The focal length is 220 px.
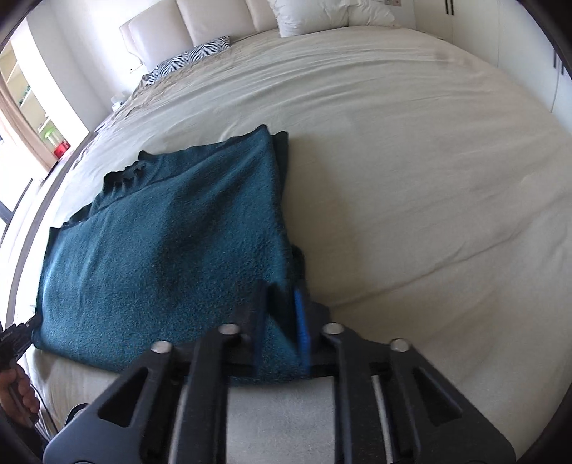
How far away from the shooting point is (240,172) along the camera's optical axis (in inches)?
8.33

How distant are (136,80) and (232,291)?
232.5cm

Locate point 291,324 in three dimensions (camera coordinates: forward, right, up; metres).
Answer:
(0.118, 0.005, -0.053)

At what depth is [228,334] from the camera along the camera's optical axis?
0.077 metres

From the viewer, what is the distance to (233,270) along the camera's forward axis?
0.523 ft

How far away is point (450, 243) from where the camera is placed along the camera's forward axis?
0.416ft

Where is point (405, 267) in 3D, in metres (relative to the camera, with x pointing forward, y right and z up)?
(0.129, 0.081, -0.023)

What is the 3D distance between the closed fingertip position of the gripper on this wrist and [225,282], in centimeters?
5.1

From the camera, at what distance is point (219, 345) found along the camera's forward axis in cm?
7.0

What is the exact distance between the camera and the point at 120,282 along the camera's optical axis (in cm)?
17.5

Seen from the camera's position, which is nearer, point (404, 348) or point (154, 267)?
point (404, 348)

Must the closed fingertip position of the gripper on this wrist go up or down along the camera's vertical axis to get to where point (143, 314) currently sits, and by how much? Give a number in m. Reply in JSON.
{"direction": "down", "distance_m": 0.035}

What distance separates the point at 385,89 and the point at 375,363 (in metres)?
0.355

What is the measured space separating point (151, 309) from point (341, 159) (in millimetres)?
216

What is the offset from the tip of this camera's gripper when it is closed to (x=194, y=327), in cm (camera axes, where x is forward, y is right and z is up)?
(1.2, -6.5, -3.3)

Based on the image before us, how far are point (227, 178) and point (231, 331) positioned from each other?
0.542 feet

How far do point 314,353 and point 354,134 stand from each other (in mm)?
216

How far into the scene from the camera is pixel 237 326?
82 mm

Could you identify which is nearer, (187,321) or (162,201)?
(187,321)

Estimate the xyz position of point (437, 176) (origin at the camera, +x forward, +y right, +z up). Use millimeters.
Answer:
(160, 138, 49)

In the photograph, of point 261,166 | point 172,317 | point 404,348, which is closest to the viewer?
point 404,348

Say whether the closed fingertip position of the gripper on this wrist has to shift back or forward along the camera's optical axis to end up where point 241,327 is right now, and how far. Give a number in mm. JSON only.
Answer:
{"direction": "back", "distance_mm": 47}

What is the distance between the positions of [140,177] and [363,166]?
1.033ft

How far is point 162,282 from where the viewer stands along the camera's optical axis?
0.540 feet

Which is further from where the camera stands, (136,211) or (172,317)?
(136,211)

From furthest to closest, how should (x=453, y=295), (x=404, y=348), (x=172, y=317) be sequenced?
(x=172, y=317) > (x=453, y=295) > (x=404, y=348)

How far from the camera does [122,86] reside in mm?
1407
